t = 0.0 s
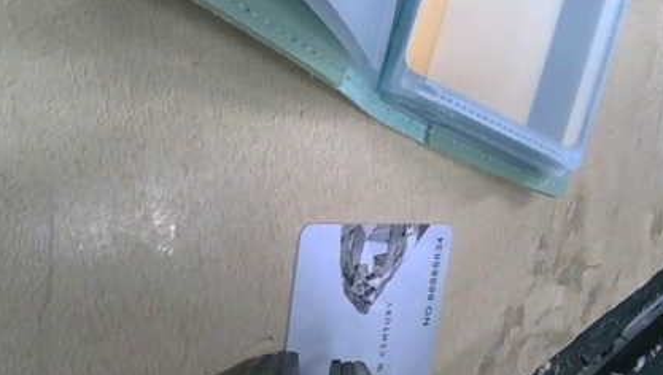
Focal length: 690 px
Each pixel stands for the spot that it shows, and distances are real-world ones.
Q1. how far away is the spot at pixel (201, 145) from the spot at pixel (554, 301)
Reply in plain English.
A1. ~15.3 centimetres

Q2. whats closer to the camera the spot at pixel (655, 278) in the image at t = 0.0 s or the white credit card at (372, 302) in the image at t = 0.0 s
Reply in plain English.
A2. The white credit card at (372, 302) in the image at t = 0.0 s is nearer.

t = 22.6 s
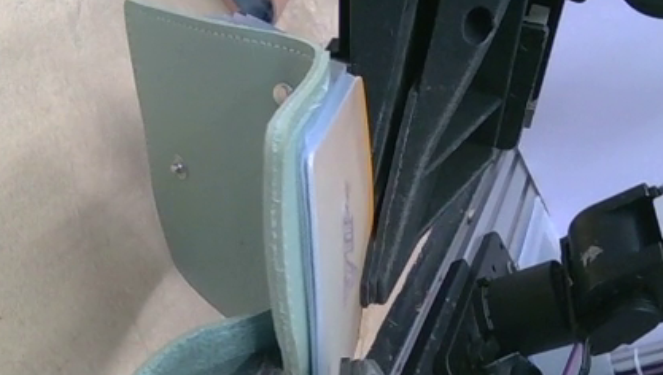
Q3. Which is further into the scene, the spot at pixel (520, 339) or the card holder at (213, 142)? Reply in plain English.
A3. The farther one is the spot at pixel (520, 339).

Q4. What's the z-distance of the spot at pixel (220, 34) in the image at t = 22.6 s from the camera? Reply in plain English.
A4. It's 18.8 centimetres away.

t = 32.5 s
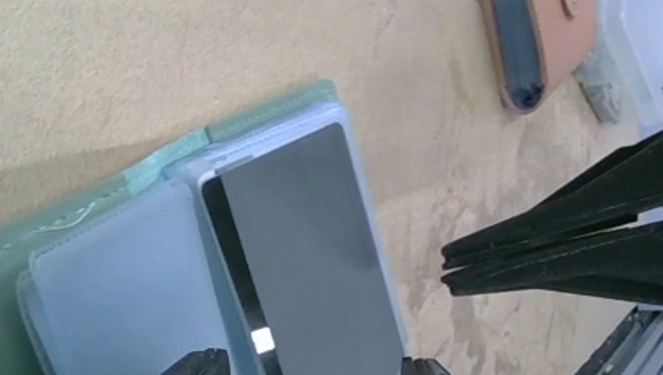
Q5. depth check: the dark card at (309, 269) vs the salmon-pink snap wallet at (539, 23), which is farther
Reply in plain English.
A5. The salmon-pink snap wallet lies farther out.

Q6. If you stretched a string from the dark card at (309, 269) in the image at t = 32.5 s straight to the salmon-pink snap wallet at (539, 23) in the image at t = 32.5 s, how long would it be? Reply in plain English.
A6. approx 21.7 centimetres

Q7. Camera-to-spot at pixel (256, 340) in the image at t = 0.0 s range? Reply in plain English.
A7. Close to 14.5 centimetres.

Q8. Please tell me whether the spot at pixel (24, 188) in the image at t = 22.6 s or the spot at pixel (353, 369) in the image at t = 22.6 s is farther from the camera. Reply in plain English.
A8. That would be the spot at pixel (24, 188) in the image at t = 22.6 s.

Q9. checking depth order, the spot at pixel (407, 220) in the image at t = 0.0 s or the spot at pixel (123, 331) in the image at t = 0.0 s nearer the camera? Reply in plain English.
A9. The spot at pixel (123, 331) in the image at t = 0.0 s is nearer the lens.

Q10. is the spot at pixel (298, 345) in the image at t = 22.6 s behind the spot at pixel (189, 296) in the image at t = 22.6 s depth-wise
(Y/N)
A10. N

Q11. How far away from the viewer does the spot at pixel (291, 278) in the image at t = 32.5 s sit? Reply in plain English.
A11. The camera is 19.3 centimetres from the spot at pixel (291, 278) in the image at t = 32.5 s.

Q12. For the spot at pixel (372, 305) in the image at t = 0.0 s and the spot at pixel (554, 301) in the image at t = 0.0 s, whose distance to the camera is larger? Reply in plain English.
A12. The spot at pixel (554, 301) in the image at t = 0.0 s is more distant.

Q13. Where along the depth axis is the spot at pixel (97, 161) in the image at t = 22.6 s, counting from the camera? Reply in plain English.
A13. About 27.1 centimetres from the camera.

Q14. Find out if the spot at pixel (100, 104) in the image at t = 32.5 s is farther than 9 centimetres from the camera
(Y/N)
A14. Y

